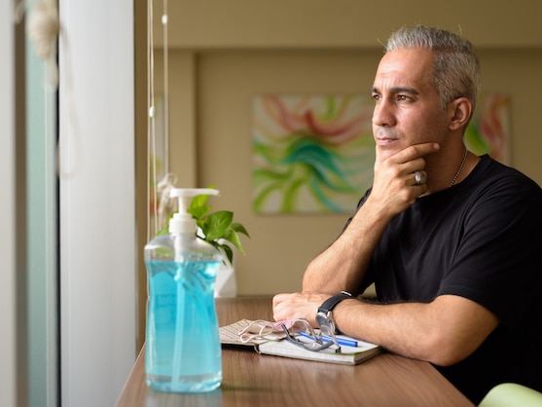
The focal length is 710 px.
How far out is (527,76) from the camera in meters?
6.25

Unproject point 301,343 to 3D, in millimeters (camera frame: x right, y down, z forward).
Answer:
(56, 257, 1298)

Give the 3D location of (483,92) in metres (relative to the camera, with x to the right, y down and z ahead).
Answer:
(1.89, -0.99, 6.27)

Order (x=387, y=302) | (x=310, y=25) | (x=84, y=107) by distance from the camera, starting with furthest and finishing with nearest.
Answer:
(x=310, y=25)
(x=84, y=107)
(x=387, y=302)

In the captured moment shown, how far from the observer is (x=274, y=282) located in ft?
20.5

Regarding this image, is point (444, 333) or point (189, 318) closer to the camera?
point (189, 318)

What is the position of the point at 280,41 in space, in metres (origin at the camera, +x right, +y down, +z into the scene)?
(0.08, -1.34, 5.83)

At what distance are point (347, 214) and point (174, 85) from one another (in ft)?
6.19

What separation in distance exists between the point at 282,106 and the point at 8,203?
217 inches

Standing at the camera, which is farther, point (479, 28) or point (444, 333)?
point (479, 28)

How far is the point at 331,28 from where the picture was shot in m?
5.83

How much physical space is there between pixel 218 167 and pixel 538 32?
2936 mm

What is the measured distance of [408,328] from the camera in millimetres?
1311

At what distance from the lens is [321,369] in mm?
1180

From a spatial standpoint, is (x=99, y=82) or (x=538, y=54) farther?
(x=538, y=54)

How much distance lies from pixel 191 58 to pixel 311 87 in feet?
3.53

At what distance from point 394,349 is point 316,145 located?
4.97 m

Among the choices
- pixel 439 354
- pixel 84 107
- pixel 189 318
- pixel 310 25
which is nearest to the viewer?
pixel 189 318

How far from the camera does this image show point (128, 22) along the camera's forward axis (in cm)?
215

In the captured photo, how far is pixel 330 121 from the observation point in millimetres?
6208

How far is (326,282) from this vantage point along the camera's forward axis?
1.78 meters

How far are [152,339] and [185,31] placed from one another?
200 inches

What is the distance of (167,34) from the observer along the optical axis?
19.1ft
